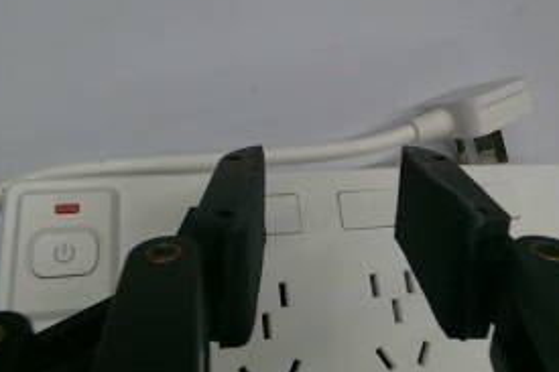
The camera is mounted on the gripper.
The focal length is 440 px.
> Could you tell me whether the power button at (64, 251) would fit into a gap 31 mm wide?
yes
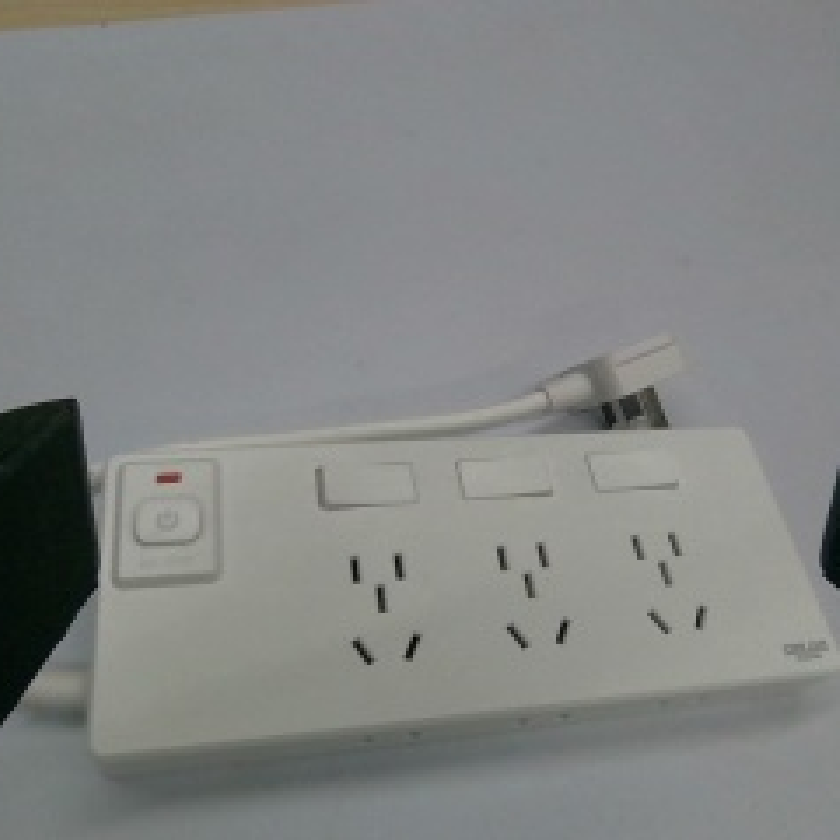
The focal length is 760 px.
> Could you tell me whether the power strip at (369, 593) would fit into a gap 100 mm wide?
yes
